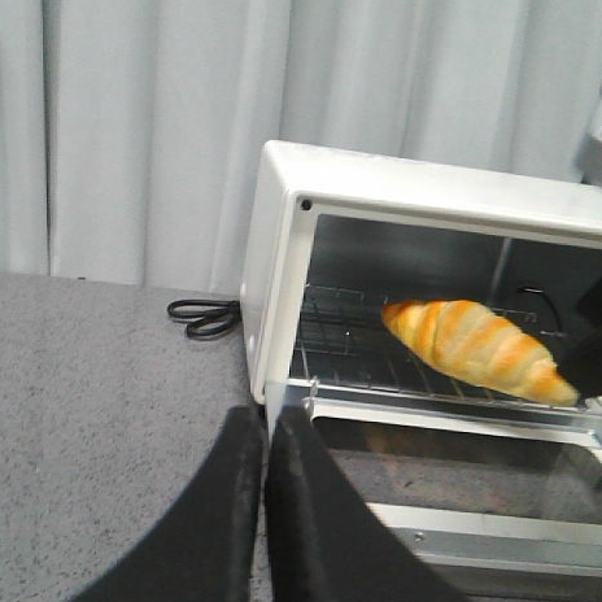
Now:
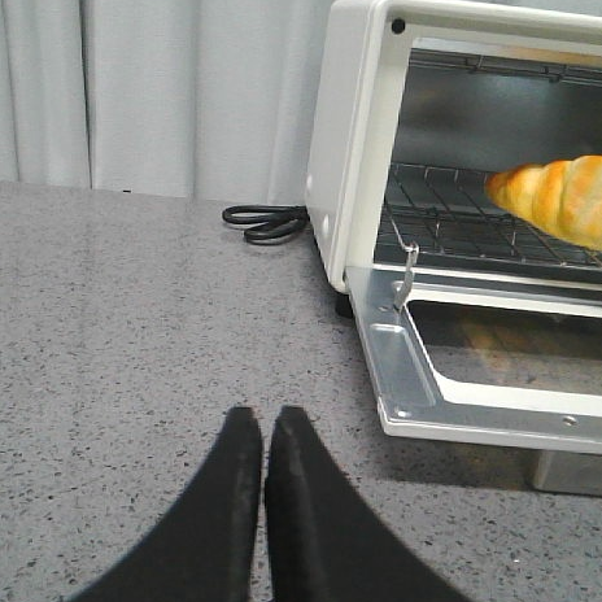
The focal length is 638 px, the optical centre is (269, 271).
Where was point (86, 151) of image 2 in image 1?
[46, 243]
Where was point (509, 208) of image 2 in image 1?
[397, 336]
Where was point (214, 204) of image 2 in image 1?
[161, 293]
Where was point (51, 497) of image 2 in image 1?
out of view
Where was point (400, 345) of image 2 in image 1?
hidden
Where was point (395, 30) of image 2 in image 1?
[303, 207]
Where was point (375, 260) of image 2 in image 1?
[290, 375]
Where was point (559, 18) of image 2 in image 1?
[430, 207]
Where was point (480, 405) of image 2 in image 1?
hidden
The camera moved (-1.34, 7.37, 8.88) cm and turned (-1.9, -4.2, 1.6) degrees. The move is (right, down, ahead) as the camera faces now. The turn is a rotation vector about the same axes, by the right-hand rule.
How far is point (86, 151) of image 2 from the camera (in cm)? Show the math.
Match in image 1: (46, 243)
Lens distortion: small
Without the rotation = (46, 243) rotated by (1.9, 4.2, -1.6) degrees = (96, 228)
Shift in y = 228 - 151 = 77 px
Pixels from centre = 228 - 271 = -43 px
Depth = (focal length * move down - pixels from centre * move ahead) / shift = (638 * 7.37 - (-43) * 8.88) / 77 = (4702.06 - (-381.84)) / 77 = 5083.9 / 77 = 66.0 cm
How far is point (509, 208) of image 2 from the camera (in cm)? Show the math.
Match in image 1: (397, 336)
Lens distortion: small
Without the rotation = (397, 336) rotated by (1.9, 4.2, -1.6) degrees = (448, 311)
Shift in y = 311 - 208 = 103 px
Pixels from centre = 311 - 271 = 40 px
Depth = (focal length * move down - pixels from centre * move ahead) / shift = (638 * 7.37 - 40 * 8.88) / 103 = (4702.06 - 355.2) / 103 = 4346.86 / 103 = 42.2 cm
